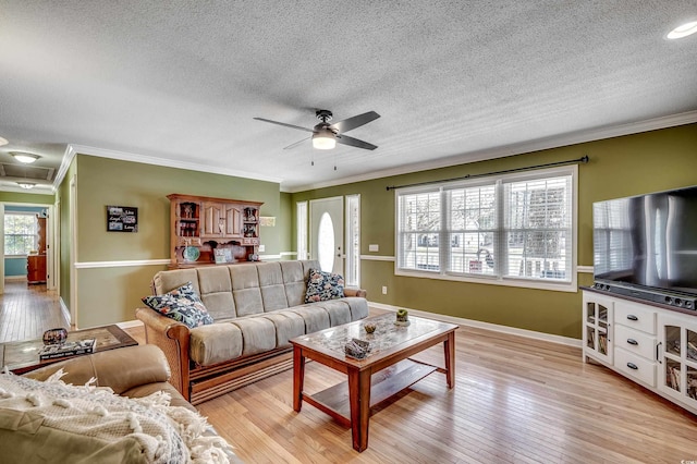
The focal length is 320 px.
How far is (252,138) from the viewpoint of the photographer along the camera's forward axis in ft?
12.9

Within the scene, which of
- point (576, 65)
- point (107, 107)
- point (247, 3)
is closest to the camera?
point (247, 3)

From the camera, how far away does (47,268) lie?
809 cm

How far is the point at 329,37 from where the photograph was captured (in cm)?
194

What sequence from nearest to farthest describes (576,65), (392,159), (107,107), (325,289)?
(576,65)
(107,107)
(325,289)
(392,159)

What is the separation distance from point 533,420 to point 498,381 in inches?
23.3

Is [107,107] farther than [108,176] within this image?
No

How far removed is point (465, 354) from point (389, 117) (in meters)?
2.63

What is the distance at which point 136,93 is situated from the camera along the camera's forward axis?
2.67 m

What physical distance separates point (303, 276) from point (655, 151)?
4.00 metres

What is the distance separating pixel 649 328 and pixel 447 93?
248 cm

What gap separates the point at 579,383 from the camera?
2.80 meters

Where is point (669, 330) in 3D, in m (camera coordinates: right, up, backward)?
(2.41, -0.74, -2.42)

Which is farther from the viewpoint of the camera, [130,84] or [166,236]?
[166,236]

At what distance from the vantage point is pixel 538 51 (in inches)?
81.7

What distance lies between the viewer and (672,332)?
2.40 meters

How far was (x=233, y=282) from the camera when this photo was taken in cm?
343

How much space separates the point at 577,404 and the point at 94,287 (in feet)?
18.2

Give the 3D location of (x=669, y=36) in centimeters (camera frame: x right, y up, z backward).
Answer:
(191, 117, -192)

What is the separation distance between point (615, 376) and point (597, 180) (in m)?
2.03

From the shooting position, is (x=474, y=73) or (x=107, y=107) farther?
(x=107, y=107)

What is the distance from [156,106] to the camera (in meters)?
2.95

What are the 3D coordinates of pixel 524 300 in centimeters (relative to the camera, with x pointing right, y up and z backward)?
(223, -86, -408)
